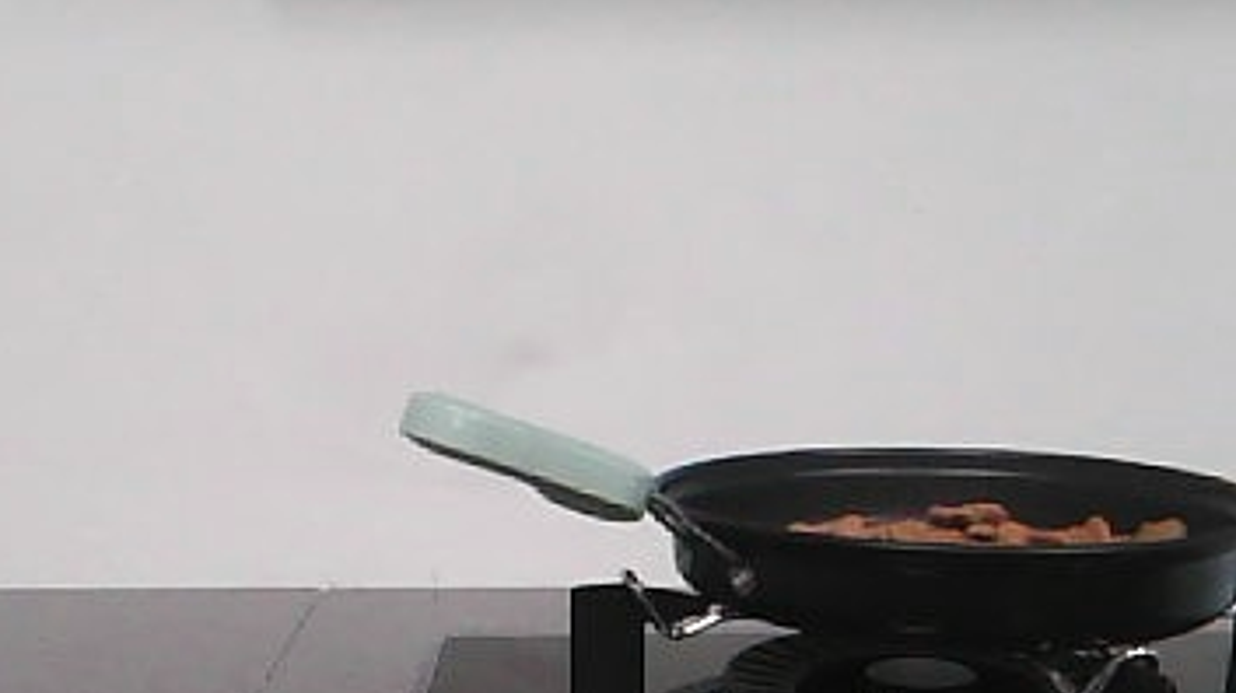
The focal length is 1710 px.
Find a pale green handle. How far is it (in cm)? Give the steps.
Position in the image: (519, 449)
Edges: (405, 406), (648, 503)
Size in pixels = sqrt((648 - 405)^2 + (503 - 406)^2) = 262 px
Physical size ≈ 6.3 cm
Distance = focal length * physical size / size in pixels = 1710 * 6.3 / 262 = 41.1 cm
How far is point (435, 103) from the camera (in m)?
0.701
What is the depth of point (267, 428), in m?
0.739
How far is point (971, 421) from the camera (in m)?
0.737
